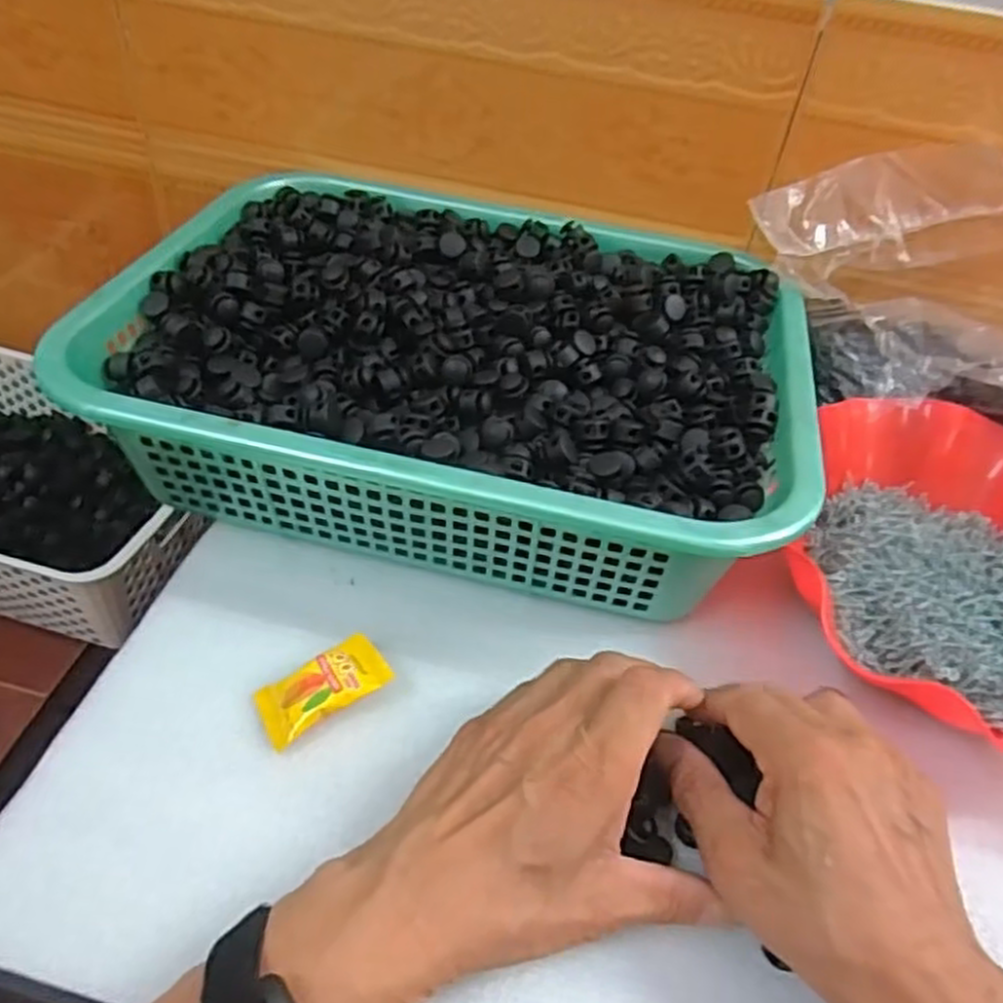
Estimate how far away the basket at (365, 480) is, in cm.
47.6
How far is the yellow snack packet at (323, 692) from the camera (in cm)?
36.7
